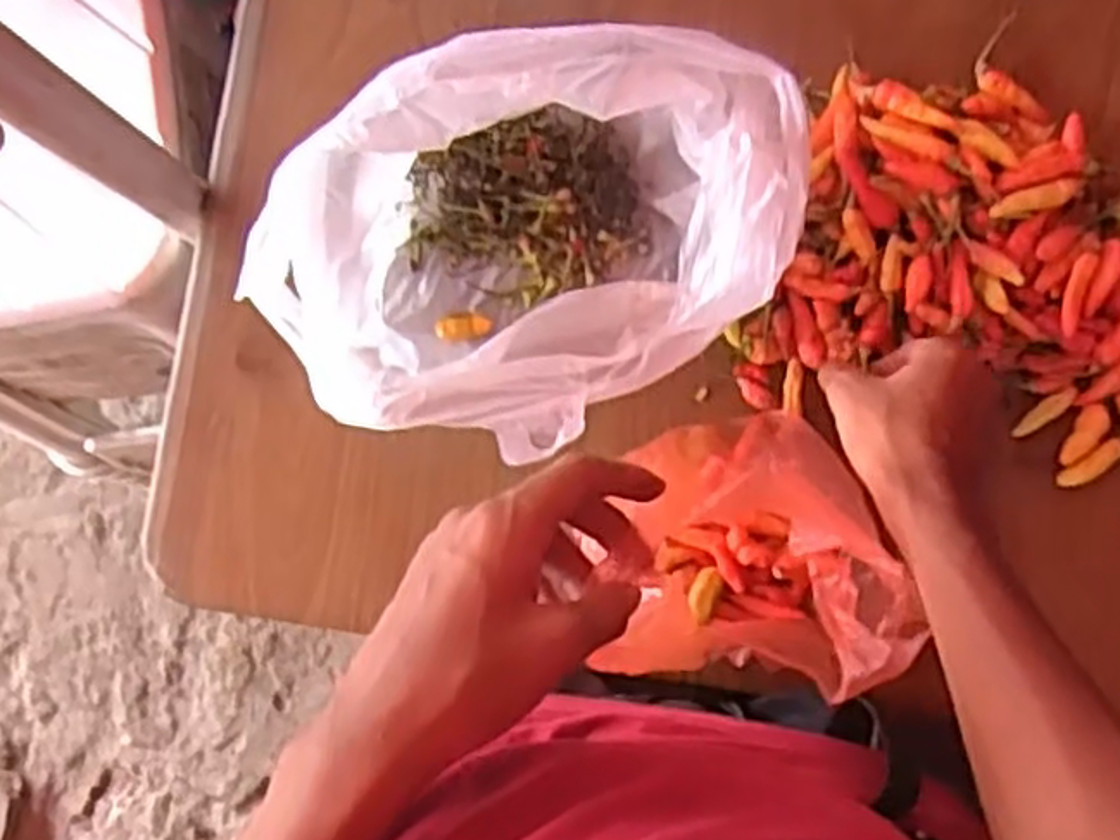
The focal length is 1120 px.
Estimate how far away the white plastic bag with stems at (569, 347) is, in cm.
57.6
